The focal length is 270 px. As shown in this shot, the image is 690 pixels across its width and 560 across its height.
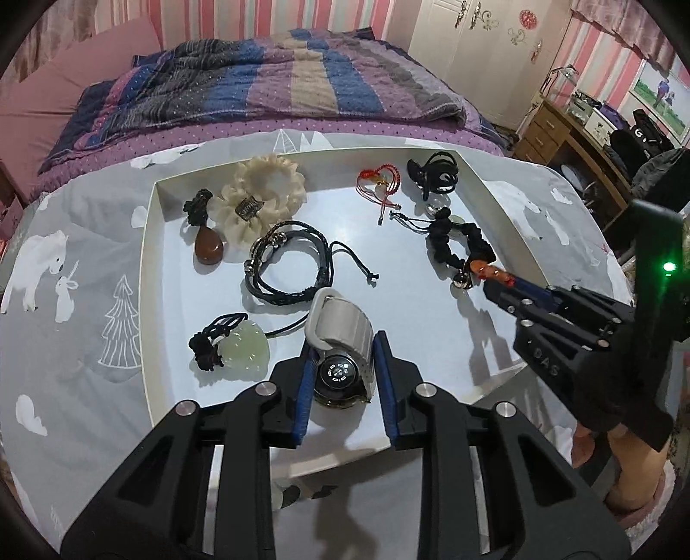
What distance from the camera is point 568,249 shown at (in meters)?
0.284

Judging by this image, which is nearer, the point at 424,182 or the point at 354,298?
the point at 354,298

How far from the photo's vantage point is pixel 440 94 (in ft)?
2.875

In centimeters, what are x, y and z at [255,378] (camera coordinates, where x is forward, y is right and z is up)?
(15.9, -5.8, -6.8)

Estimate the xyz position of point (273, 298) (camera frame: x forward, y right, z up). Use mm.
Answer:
(180, -49, -16)

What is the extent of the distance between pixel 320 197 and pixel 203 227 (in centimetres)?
11.0

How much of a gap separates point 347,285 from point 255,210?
0.308 feet

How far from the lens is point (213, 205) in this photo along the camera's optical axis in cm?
19.4

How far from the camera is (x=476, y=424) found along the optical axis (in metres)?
0.063

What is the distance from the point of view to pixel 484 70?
164.2cm

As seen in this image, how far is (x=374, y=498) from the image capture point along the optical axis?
12.9cm

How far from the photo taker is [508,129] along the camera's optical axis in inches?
87.58

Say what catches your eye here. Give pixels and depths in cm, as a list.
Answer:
- watch [341, 345]: 9.9 cm
- white tray [147, 267]: 15.4 cm

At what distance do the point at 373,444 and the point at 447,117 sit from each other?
113.6 centimetres

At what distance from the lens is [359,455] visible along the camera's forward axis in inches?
4.58

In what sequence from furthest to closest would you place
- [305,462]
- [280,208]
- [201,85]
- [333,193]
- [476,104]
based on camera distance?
[476,104] > [201,85] > [333,193] > [280,208] > [305,462]

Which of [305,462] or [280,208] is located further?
[280,208]

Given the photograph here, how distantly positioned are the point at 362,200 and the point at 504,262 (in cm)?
16.1
